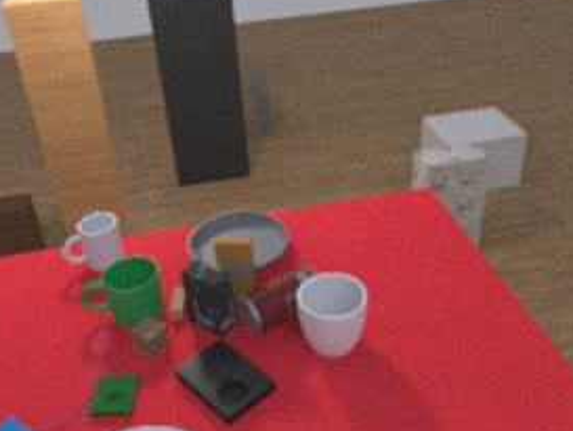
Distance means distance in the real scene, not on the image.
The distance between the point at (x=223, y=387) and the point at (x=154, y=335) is 5.3 in.
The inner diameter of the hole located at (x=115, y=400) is 1.1 in.
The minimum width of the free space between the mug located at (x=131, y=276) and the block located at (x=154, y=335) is 0.9 in.
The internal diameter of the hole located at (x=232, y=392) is 1.7 in.
